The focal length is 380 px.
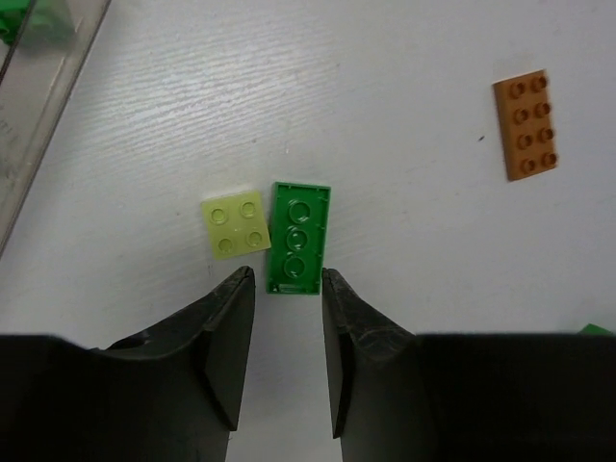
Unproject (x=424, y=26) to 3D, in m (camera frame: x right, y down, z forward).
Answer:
(0.074, -0.124, 0.223)

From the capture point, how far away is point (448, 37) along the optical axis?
227 mm

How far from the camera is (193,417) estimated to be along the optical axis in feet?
0.30

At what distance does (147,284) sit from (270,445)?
0.13 metres

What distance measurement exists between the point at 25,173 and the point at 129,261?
0.220 ft

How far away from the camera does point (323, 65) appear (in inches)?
8.44

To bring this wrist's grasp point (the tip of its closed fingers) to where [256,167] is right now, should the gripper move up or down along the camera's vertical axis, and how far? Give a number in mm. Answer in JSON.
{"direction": "up", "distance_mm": 55}

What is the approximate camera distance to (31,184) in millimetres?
193

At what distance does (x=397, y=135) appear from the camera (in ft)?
0.76

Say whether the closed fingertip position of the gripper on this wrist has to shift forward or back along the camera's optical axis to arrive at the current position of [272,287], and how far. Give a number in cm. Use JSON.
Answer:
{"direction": "forward", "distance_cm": 6.9}

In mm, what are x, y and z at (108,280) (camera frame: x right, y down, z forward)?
(-107, 26, 209)

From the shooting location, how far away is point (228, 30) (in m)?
0.20

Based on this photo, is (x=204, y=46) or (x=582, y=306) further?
(x=582, y=306)

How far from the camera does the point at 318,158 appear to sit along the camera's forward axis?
0.22 meters

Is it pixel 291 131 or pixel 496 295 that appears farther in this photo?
pixel 496 295

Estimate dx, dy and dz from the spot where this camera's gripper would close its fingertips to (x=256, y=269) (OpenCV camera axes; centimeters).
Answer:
(-2.1, 0.4, 7.5)

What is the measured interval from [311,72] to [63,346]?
20.3cm

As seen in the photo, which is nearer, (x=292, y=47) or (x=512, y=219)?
(x=292, y=47)

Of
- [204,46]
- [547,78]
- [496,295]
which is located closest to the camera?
[204,46]

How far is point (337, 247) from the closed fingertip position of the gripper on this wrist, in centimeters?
8.9

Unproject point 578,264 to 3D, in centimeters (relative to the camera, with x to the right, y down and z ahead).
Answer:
(20.5, 2.2, 27.6)

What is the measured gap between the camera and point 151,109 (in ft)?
0.65

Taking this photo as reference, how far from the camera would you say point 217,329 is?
3.74 inches

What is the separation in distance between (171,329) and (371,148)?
0.18m

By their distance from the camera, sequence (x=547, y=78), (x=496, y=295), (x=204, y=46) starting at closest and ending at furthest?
(x=204, y=46) < (x=547, y=78) < (x=496, y=295)

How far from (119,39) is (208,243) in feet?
0.38

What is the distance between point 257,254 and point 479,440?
19.0cm
